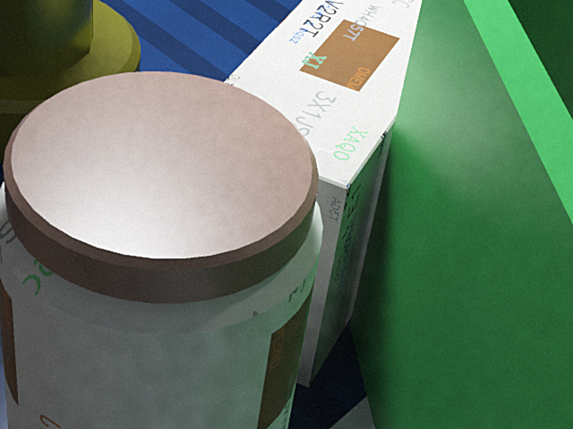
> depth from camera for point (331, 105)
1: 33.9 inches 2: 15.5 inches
2
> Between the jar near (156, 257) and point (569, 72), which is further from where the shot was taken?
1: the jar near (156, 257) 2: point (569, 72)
2
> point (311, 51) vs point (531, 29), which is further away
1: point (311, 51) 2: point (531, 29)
1
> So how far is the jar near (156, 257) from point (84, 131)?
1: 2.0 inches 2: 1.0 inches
1
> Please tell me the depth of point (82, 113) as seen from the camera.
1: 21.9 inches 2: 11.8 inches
2
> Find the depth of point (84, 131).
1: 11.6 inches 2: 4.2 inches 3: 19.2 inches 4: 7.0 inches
1
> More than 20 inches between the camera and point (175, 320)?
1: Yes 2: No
2
